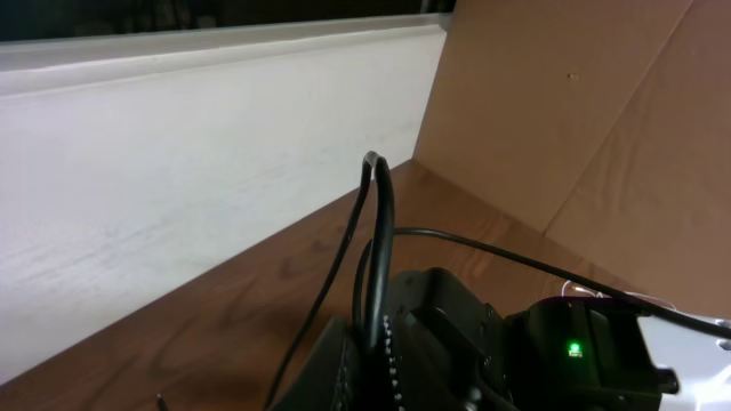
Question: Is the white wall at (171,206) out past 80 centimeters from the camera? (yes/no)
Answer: no

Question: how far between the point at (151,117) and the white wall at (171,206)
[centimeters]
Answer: 13.8 centimeters

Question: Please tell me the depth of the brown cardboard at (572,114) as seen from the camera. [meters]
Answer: 0.774 meters

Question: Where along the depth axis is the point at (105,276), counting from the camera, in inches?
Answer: 19.3 inches

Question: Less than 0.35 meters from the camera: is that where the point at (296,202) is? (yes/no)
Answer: no

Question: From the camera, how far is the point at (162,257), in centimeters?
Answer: 55.1 centimeters

